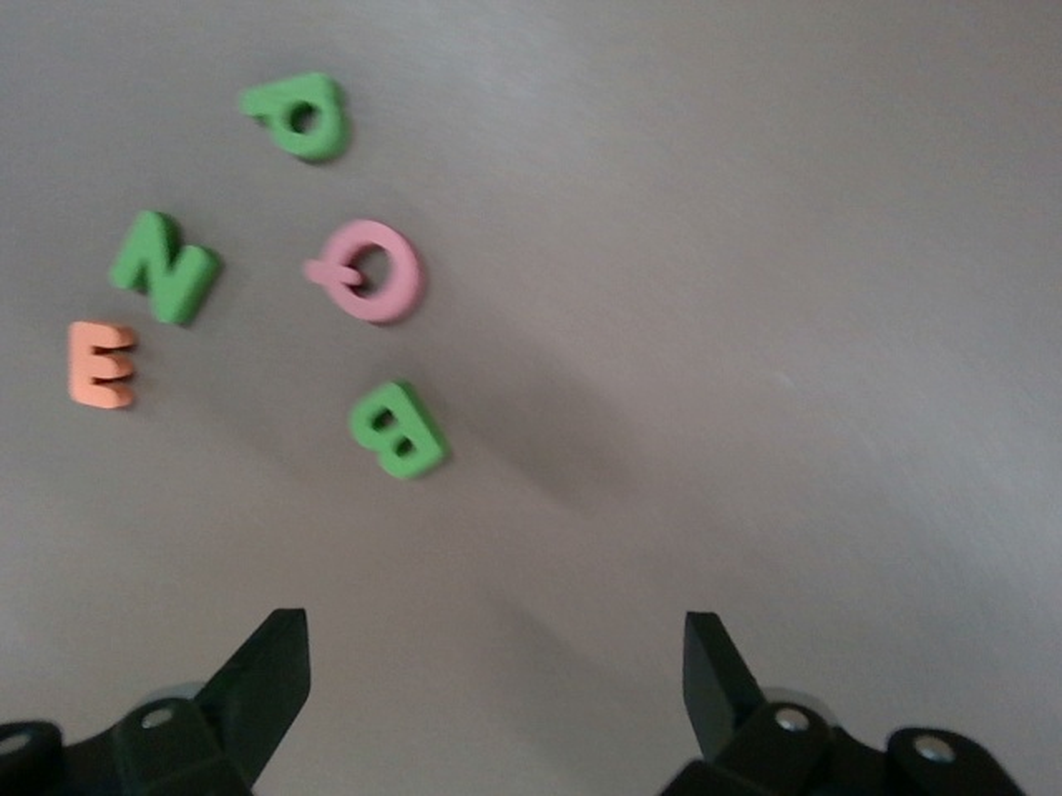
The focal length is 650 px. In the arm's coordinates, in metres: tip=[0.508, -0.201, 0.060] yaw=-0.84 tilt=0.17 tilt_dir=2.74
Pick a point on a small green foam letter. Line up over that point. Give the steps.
Small green foam letter: pixel (392, 423)
Spot straight below the gripper: (537, 548)
Gap right in the image ≈ -0.051 m
Gap up in the image ≈ 0.045 m
Image right, in the arm's axes = (cos(yaw), sin(yaw)) = (cos(-0.84), sin(-0.84)) = (0.667, -0.745)
Image up, in the arm's axes = (-sin(yaw), cos(yaw)) = (0.745, 0.667)
Move = gap right × image right + gap up × image up = -0.051 × (0.667, -0.745) + 0.045 × (0.745, 0.667) = (0.000, 0.068) m
Target = tip + move = (0.508, -0.201) + (0.000, 0.068) = (0.508, -0.133) m
Distance to move = √(0.000² + 0.068²) = 0.068 m
Lined up before moving (within 0.02 m)? 0.068 ≥ 0.02, so no
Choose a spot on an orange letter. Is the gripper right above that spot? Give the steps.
Orange letter: pixel (93, 368)
Spot straight below the gripper: (537, 548)
Gap right in the image ≈ -0.166 m
Gap up in the image ≈ 0.066 m
Image right, in the arm's axes = (cos(yaw), sin(yaw)) = (cos(-0.84), sin(-0.84)) = (0.667, -0.745)
Image up, in the arm's axes = (-sin(yaw), cos(yaw)) = (0.745, 0.667)
Move = gap right × image right + gap up × image up = -0.166 × (0.667, -0.745) + 0.066 × (0.745, 0.667) = (-0.062, 0.168) m
Target = tip + move = (0.508, -0.201) + (-0.062, 0.168) = (0.446, -0.033) m
Distance to move = √((-0.062)² + 0.168²) = 0.179 m
Lined up (within 0.02 m)? 0.179 ≥ 0.02, so no
